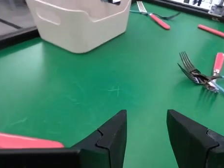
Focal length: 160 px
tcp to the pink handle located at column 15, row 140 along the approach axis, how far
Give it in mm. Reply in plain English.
Along the gripper's pointing direction, the pink handle located at column 15, row 140 lies ahead of the fingertips by 31 millimeters.
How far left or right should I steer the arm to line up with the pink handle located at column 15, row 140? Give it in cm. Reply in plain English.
In the left-right direction, the pink handle located at column 15, row 140 is displaced from the claw by 12.7 centimeters left.
